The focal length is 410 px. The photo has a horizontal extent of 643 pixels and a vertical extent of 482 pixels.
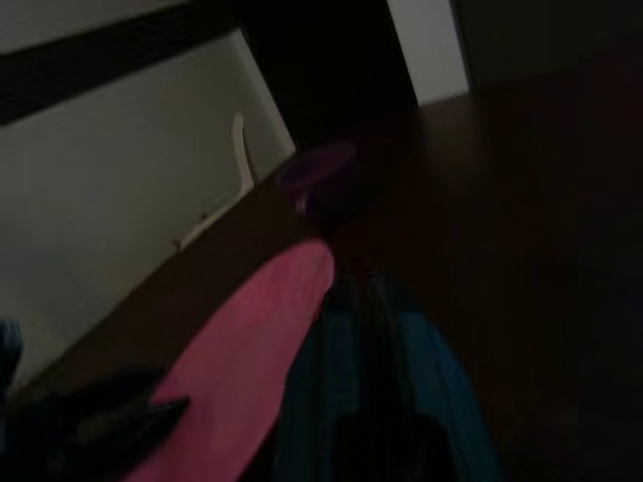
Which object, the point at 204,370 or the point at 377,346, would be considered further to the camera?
the point at 204,370

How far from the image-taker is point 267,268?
33.6cm

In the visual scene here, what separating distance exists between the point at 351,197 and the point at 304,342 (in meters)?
0.36

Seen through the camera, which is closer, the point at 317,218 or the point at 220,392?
the point at 220,392

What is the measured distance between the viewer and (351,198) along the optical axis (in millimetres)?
433

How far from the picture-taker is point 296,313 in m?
0.29

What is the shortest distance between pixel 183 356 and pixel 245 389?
0.277 feet

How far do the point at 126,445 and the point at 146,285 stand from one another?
1.201 ft

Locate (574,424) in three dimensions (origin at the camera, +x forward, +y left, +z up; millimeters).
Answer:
(166, -103, -78)

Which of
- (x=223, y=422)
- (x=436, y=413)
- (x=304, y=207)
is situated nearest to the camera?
(x=436, y=413)

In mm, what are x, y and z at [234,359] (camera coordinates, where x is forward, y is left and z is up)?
(295, 64, -91)

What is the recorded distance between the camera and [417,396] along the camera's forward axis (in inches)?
2.59

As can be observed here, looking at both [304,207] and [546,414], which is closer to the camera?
[546,414]

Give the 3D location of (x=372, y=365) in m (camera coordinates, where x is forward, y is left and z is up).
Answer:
(0.077, -0.010, -0.025)

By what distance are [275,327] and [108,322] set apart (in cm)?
34.1

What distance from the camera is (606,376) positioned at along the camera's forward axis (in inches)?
6.95

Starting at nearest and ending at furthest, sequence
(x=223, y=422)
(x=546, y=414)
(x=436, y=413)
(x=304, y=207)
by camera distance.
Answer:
(x=436, y=413) < (x=546, y=414) < (x=223, y=422) < (x=304, y=207)

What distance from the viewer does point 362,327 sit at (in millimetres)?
77

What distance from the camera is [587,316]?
20.9 centimetres

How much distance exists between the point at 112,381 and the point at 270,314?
12.4cm

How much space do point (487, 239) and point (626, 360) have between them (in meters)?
0.14

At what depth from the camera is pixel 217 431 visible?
0.793 ft

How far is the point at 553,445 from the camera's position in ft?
0.53
